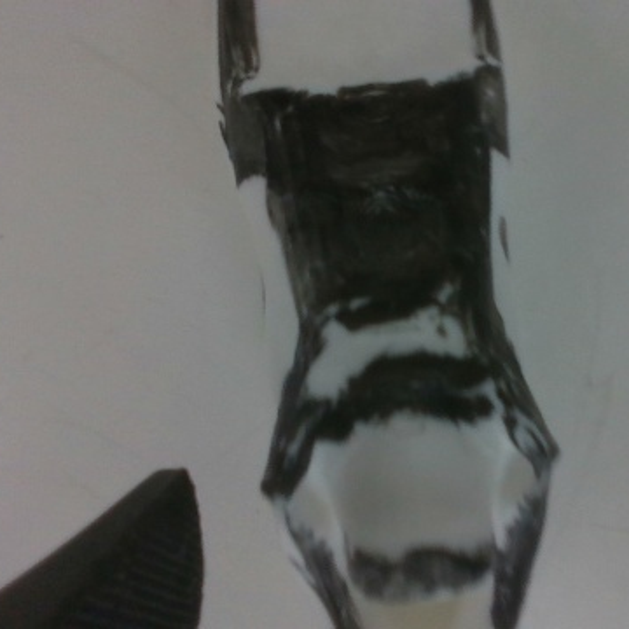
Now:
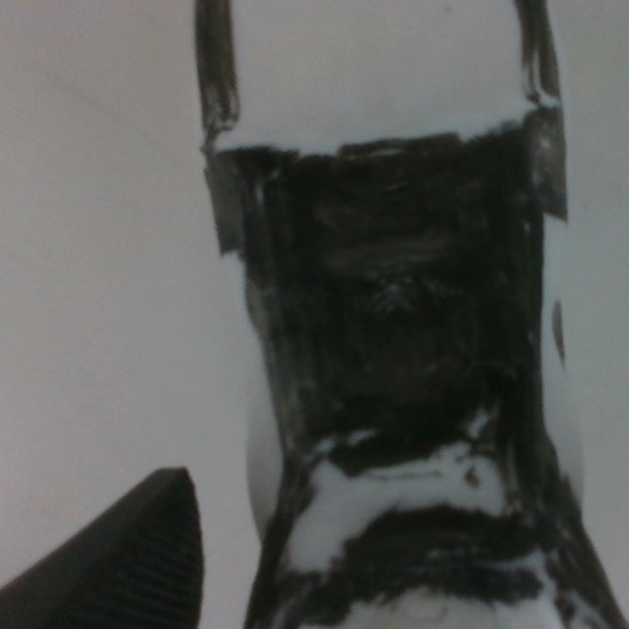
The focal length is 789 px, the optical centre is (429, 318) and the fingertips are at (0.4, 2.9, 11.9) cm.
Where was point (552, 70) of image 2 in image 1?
[495, 40]
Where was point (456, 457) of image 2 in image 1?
[430, 316]
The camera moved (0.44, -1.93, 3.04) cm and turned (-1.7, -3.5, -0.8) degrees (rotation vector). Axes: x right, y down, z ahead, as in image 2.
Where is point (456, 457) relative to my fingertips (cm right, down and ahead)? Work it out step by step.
In image 1: (430, 316)
Lens distortion: small
Without the rotation = (430, 316) rotated by (1.7, 3.5, 0.8) degrees = (478, 293)
Shift in y = 293 - 457 = -164 px
Pixels from centre = 293 - 318 = -25 px
Depth = (focal length * move down - pixels from centre * move ahead) / shift = (789 * (-1.93) - (-25) * 3.04) / (-164) = (-1522.77 - (-76)) / (-164) = -1446.77 / (-164) = 8.8 cm
Right of the camera = (x - centre x) * depth / focal length = (456 - 429) * 8.8 / 789 = 0.3 cm
Down from the camera = (y - centre y) * depth / focal length = (457 - 318) * 8.8 / 789 = 1.6 cm
Offset = (right, down, depth) - fingertips = (0.3, 1.6, 8.8) - (0.4, 2.9, 11.9) = (-0.1, -1.3, -3.1) cm
Between the fingers? no
